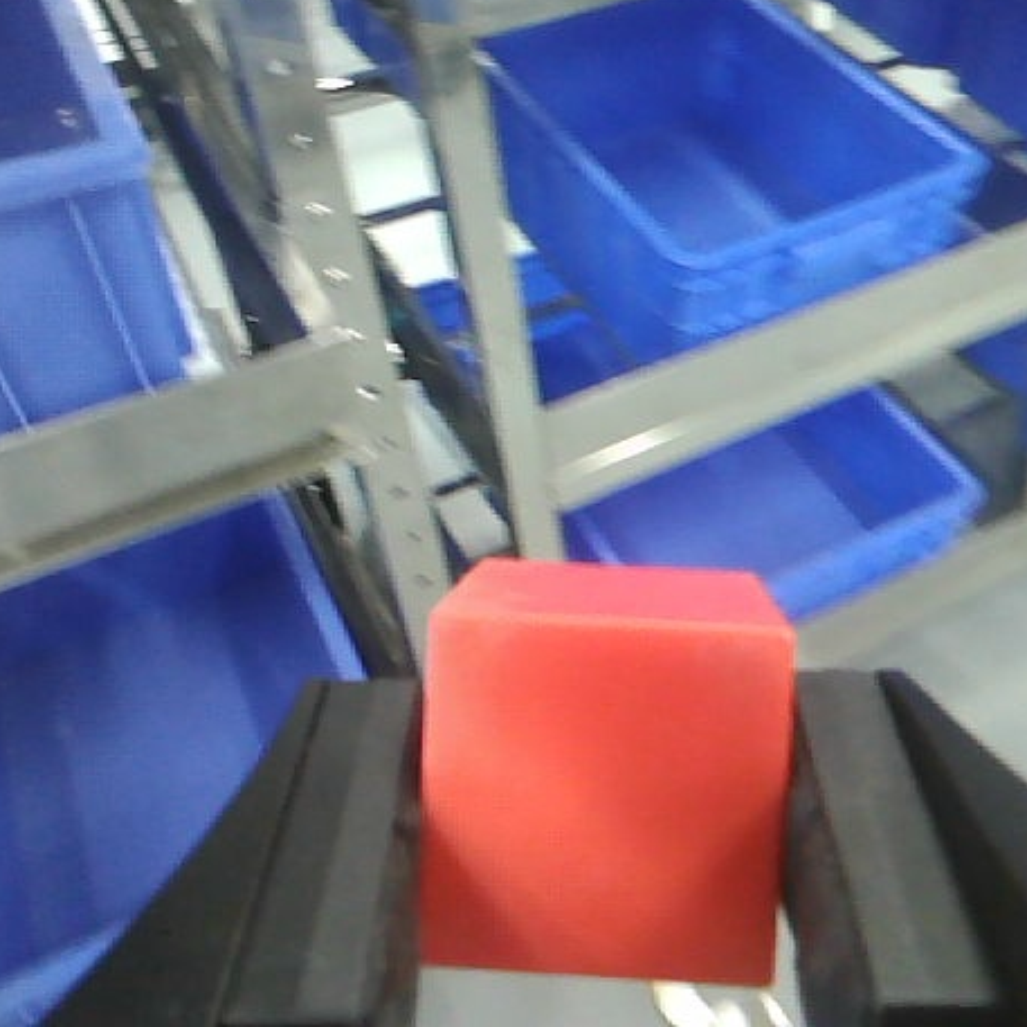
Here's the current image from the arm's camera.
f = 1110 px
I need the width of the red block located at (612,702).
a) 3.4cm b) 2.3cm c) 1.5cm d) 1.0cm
a

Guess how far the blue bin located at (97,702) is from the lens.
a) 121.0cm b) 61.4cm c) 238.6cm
a

